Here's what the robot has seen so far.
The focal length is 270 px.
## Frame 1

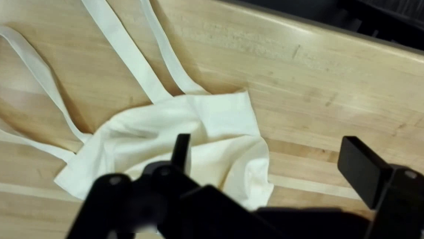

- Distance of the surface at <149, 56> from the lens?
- Roughly 357 mm
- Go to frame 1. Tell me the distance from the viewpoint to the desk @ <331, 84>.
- Roughly 387 mm
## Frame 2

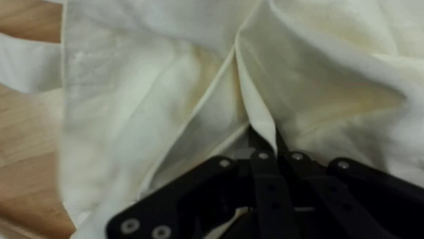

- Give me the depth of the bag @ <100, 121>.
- Roughly 179 mm
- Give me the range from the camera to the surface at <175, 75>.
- Roughly 161 mm
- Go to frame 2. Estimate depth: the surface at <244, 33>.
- Roughly 148 mm
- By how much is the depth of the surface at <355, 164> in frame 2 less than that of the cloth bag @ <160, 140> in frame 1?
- 283 mm
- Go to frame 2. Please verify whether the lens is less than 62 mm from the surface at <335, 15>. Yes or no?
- No
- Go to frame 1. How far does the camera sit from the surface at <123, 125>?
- Roughly 411 mm
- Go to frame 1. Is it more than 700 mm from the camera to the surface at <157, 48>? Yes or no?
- No
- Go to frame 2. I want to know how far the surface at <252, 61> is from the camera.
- Roughly 154 mm
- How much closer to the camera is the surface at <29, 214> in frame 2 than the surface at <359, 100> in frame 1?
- 191 mm
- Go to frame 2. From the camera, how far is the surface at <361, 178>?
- Roughly 109 mm
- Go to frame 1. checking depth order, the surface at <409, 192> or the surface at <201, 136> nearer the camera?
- The surface at <409, 192>
